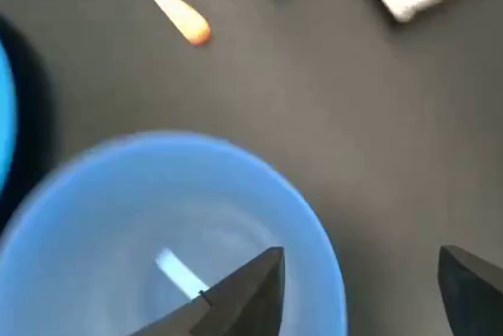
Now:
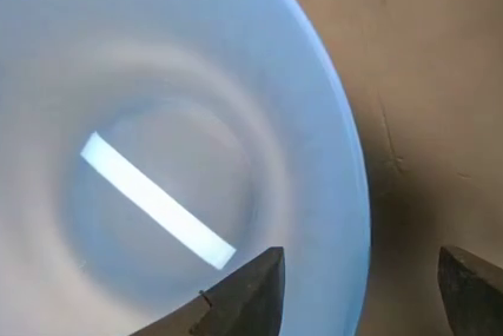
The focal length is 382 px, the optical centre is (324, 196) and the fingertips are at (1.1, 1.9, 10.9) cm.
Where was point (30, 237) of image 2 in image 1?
[103, 313]
